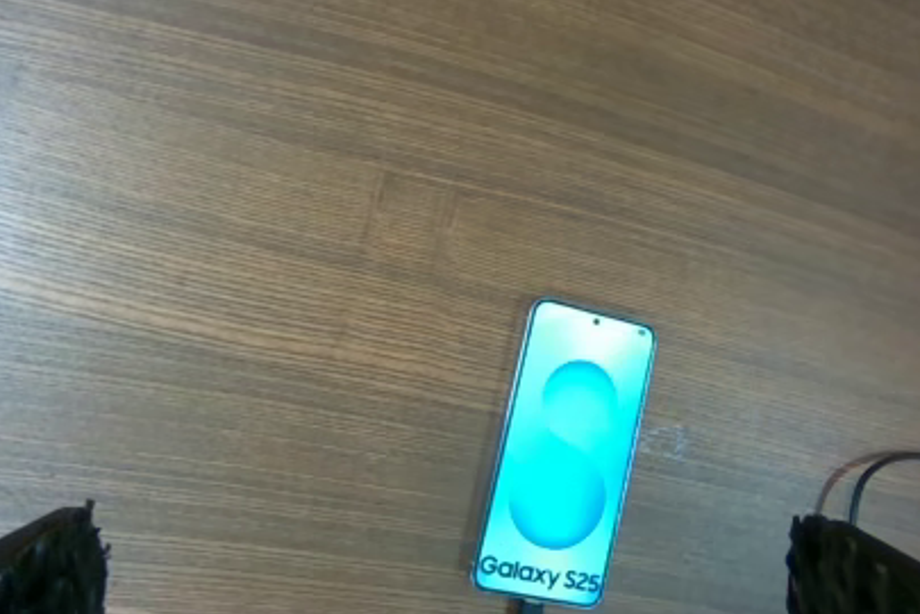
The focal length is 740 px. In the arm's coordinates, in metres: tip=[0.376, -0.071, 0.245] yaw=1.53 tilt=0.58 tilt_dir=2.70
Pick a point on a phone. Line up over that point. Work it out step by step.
Phone: at (587, 351)
Spot straight below the gripper: (318, 402)
Error right in the picture ≈ 0.133 m
Error up in the picture ≈ 0.025 m
Picture right, in the arm's axes = (cos(yaw), sin(yaw)) = (cos(1.53), sin(1.53)) = (0.041, 0.999)
Picture up, in the arm's axes = (-sin(yaw), cos(yaw)) = (-0.999, 0.041)
Move = error right × picture right + error up × picture up = 0.133 × (0.041, 0.999) + 0.025 × (-0.999, 0.041) = (-0.020, 0.134) m
New position = tip + move = (0.376, -0.071) + (-0.020, 0.134) = (0.356, 0.063) m
Length of the move = √((-0.020)² + 0.134²) = 0.135 m
Lined up before moving (within 0.02 m)? 0.135 ≥ 0.02, so no
